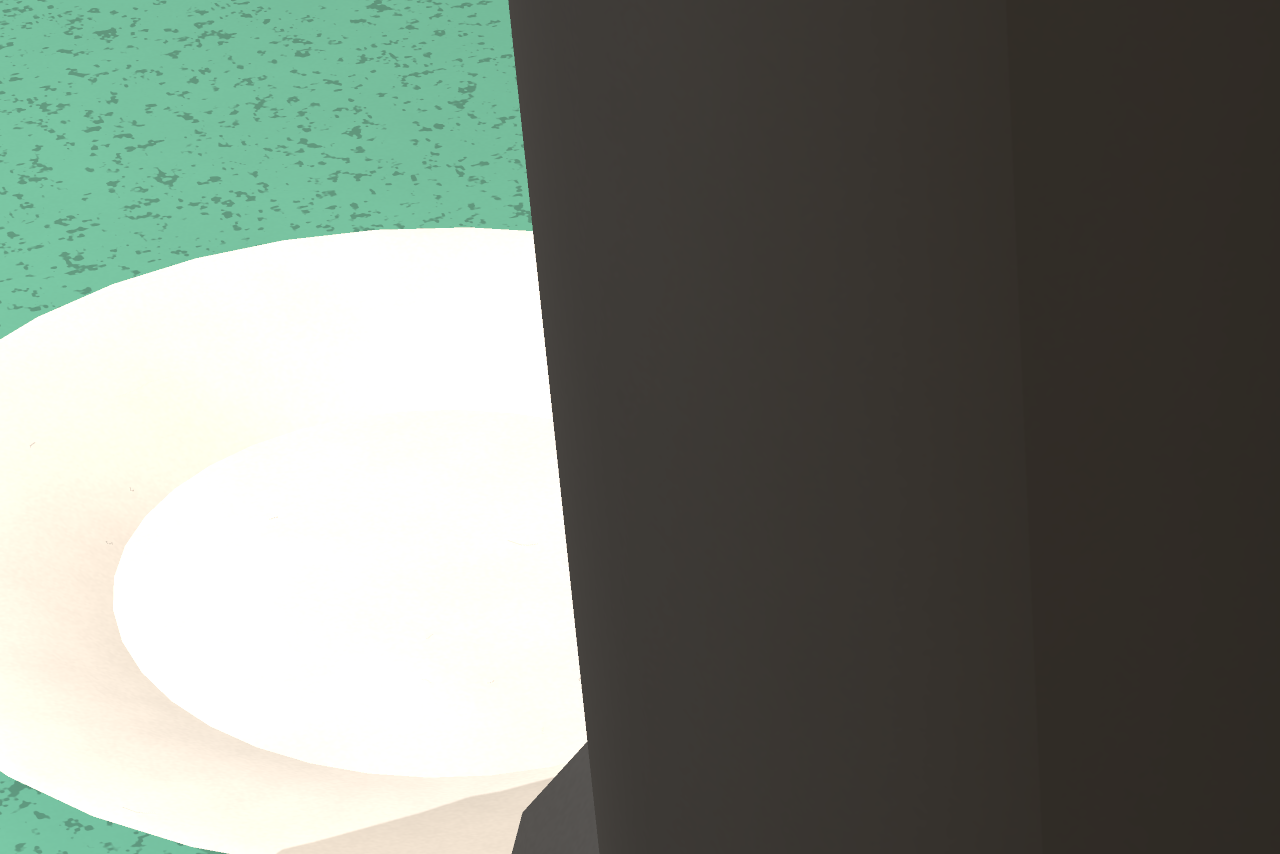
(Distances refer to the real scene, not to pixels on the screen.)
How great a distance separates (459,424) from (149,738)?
102mm

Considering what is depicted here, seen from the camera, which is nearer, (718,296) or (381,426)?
(718,296)

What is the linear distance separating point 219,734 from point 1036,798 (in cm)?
32.6

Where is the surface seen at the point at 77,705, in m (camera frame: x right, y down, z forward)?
(-0.079, 0.039, 0.654)

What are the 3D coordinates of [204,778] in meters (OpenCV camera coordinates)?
(-0.060, 0.048, 0.639)

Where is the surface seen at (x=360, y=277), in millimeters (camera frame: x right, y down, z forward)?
(-45, -24, 752)

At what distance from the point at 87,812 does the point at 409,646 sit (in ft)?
0.23

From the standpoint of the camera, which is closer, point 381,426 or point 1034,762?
point 1034,762

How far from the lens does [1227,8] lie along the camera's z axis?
0.31 m

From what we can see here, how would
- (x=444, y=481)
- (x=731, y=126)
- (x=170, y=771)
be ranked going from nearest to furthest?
(x=731, y=126), (x=170, y=771), (x=444, y=481)

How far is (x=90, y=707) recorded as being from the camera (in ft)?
2.15

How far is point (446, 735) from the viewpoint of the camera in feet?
2.17

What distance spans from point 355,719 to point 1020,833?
0.32 m

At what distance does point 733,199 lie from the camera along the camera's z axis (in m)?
0.33

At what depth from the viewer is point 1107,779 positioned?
1.135 feet

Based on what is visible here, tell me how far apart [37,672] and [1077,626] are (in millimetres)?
344

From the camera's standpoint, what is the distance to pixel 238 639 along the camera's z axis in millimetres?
681

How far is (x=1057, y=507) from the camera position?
33.3cm

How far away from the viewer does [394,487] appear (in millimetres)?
716

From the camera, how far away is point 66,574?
689 millimetres

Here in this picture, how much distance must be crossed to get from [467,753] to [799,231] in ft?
1.11

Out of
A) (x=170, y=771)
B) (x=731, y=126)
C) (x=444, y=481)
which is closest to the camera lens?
(x=731, y=126)

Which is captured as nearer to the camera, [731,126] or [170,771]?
[731,126]
